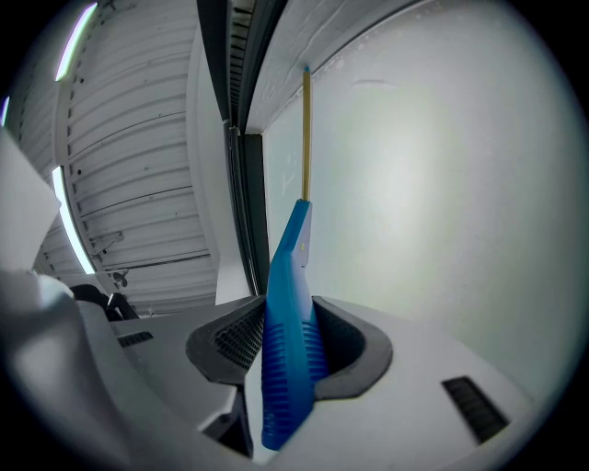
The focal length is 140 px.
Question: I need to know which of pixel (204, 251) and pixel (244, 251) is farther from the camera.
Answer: pixel (204, 251)

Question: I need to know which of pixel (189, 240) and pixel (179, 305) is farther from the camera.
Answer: pixel (179, 305)

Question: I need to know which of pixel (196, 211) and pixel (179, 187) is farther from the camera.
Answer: pixel (196, 211)

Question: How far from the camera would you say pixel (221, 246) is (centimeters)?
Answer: That's 120 centimetres.

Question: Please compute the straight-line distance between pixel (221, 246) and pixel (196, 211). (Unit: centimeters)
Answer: Straight line: 47 centimetres.

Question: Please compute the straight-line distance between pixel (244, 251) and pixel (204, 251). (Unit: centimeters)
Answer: Straight line: 133 centimetres.

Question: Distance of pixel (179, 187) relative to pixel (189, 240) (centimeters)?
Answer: Looks like 59 centimetres.

